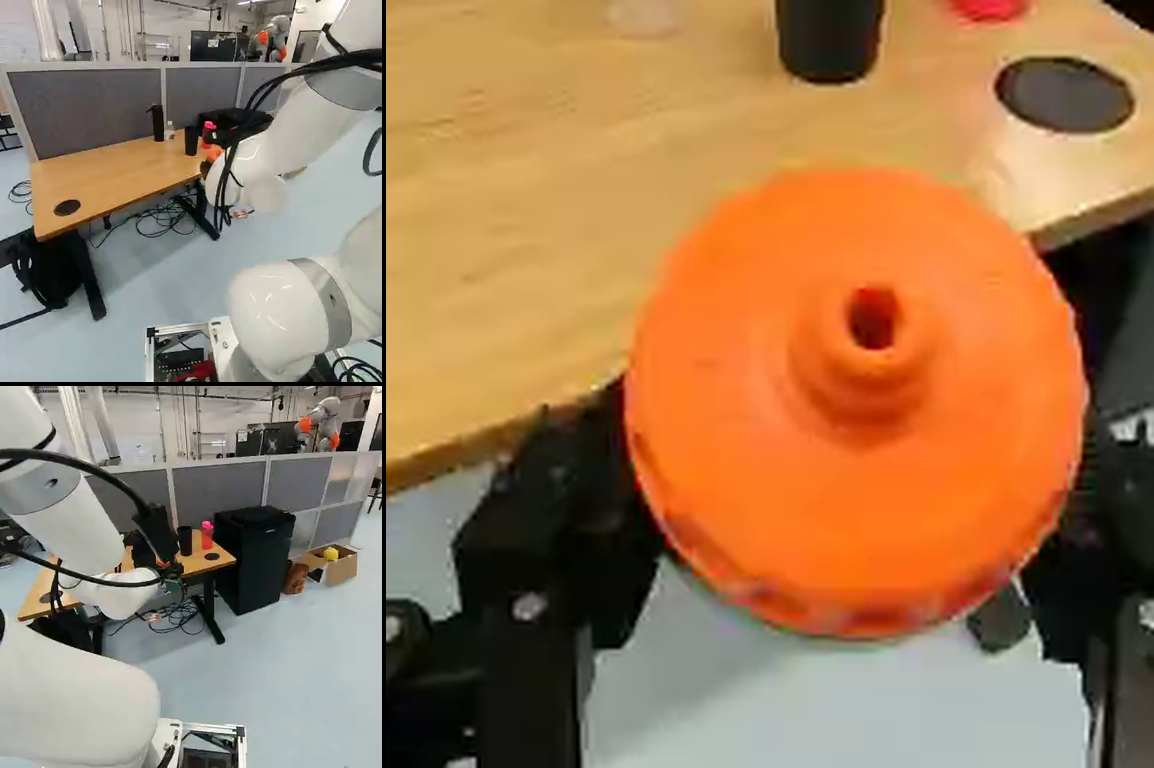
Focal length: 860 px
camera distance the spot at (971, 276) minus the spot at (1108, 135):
-15.4 in.
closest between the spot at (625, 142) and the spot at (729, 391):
The spot at (729, 391).
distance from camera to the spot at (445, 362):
16.7 in.
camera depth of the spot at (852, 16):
20.0 in.
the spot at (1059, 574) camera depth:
5.7 in.
